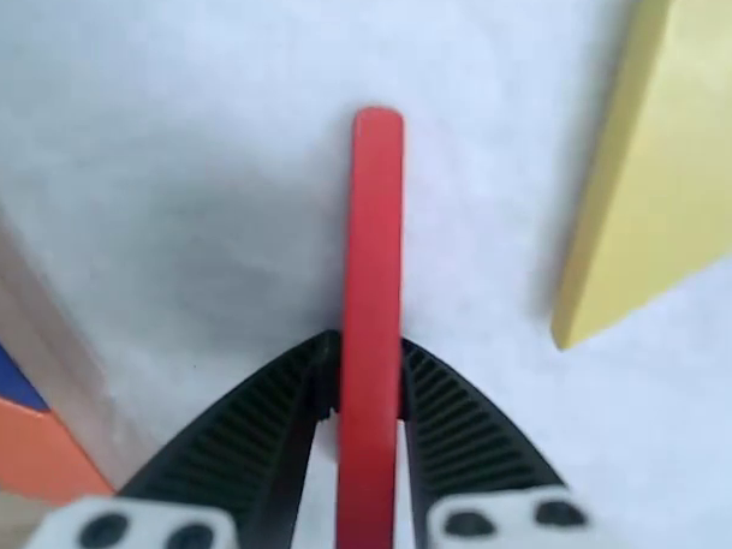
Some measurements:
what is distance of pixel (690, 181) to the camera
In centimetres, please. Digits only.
9.5
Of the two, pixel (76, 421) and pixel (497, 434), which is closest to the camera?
pixel (497, 434)
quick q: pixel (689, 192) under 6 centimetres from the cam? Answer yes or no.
No
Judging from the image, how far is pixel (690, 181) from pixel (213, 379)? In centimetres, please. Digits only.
10.8
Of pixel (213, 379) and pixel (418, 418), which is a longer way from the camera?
pixel (213, 379)
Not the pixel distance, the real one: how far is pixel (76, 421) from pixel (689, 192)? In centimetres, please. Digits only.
14.1
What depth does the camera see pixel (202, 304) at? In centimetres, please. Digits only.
11.7
